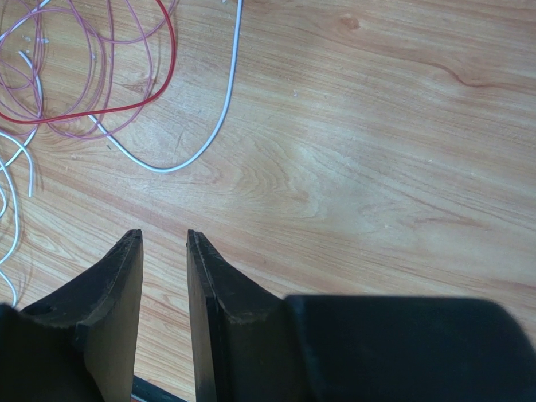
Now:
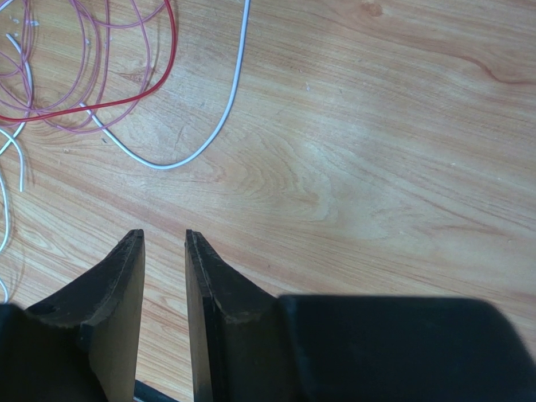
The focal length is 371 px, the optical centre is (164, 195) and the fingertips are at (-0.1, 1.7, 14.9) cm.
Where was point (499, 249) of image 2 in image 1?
[476, 239]
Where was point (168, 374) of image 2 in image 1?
[171, 371]
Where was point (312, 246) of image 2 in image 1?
[304, 242]
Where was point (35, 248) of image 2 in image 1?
[43, 251]
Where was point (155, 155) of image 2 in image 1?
[156, 159]
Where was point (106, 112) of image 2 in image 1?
[111, 120]
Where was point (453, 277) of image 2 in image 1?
[436, 267]
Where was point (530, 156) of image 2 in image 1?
[498, 152]
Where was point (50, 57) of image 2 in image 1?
[59, 71]
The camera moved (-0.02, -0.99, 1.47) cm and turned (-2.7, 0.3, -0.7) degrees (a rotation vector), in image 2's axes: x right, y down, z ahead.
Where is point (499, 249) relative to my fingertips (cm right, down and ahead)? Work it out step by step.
Match in image 1: (476, 239)
Lens distortion: small
With the camera's turn undone = (476, 239) rotated by (2.7, -0.3, 0.7) degrees = (471, 225)
Disparity in x = 471 - 499 = -28 px
Pixels from centre = 471 - 164 = 307 px
Depth = (focal length · move right - pixels from centre · move ahead) / disparity = (371 · (-0.02) - 307 · 1.47) / (-28) = (-7.42 - 451.29) / (-28) = -458.71 / (-28) = 16.4 cm
Right of the camera ≈ 15.0 cm
Down from the camera ≈ 2.4 cm
Offset = (right, down, depth) - fingertips = (15.0, 2.4, 16.4) - (-0.1, 1.7, 14.9) = (15.1, 0.7, 1.5) cm
Between the fingers? no
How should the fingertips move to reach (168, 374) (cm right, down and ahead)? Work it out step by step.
Match in image 1: (171, 371)
Lens distortion: small
With the camera's turn undone = (171, 371) rotated by (2.7, -0.3, 0.7) degrees = (167, 350)
Disparity in y = 350 - 374 = -24 px
Pixels from centre = 350 - 195 = 155 px
Depth = (focal length · move down - pixels from centre · move ahead) / disparity = (371 · (-0.99) - 155 · 1.47) / (-24) = (-367.29 - 227.85) / (-24) = -595.14 / (-24) = 24.8 cm
Right of the camera = (x - centre x) · depth / focal length = (168 - 164) · 24.8 / 371 = 0.3 cm
Down from the camera = (y - centre y) · depth / focal length = (374 - 195) · 24.8 / 371 = 12.0 cm
Offset = (right, down, depth) - fingertips = (0.3, 12.0, 24.8) - (-0.1, 1.7, 14.9) = (0.4, 10.3, 9.9) cm
Between the fingers? no
